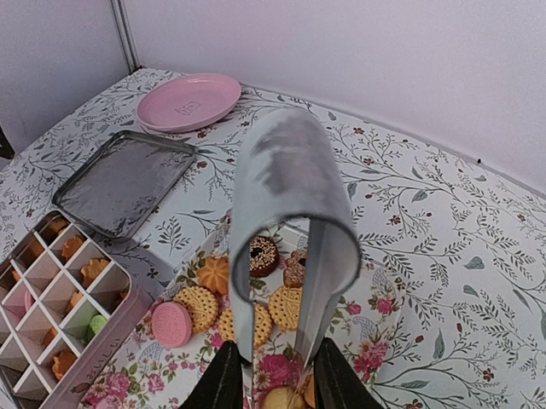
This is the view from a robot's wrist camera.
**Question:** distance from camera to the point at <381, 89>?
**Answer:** about 44.4 cm

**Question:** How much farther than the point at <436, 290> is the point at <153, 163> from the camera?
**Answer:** about 13.9 cm

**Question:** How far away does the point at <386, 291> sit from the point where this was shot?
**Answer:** about 27.2 cm

